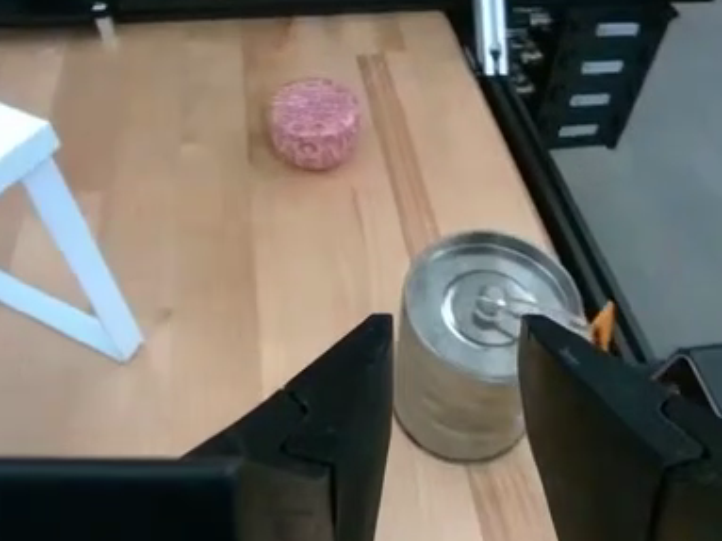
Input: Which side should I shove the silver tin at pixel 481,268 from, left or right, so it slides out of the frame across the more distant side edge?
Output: right
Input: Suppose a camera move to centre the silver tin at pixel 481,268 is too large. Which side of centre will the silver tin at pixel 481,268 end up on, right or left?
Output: left
